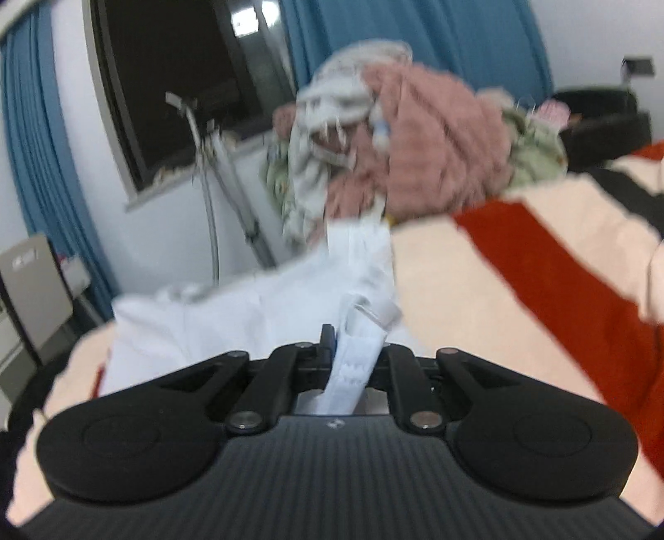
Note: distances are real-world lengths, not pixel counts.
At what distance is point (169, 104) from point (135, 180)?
1.393 ft

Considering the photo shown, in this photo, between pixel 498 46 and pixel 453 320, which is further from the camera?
pixel 498 46

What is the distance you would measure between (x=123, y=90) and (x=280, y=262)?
4.140 feet

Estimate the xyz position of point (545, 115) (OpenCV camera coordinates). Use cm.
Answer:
(89.1, -60.7, 99.5)

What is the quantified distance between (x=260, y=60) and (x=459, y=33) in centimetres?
100.0

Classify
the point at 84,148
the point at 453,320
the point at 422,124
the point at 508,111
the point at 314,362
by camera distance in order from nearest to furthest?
the point at 314,362
the point at 453,320
the point at 422,124
the point at 508,111
the point at 84,148

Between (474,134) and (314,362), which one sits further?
(474,134)

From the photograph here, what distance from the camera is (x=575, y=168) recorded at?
739mm

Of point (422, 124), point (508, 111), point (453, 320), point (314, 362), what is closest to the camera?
point (314, 362)

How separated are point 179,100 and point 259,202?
54.0cm

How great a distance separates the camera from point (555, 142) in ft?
2.582

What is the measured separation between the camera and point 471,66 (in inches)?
47.53

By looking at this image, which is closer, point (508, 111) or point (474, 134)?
point (474, 134)

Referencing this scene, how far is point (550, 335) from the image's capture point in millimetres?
163

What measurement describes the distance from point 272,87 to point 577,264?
4.903 feet

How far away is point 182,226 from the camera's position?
1.344 metres

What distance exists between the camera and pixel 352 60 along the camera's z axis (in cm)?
91.5

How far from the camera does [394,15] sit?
1.103m

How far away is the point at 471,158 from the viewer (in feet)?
2.620

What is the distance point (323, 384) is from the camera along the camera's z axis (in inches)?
3.62

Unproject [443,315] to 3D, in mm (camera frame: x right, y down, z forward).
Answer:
(77, 42, 212)

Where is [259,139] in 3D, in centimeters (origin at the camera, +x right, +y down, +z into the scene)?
(-32.9, -50.2, 122.1)

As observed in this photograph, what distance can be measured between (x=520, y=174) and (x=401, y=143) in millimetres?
435
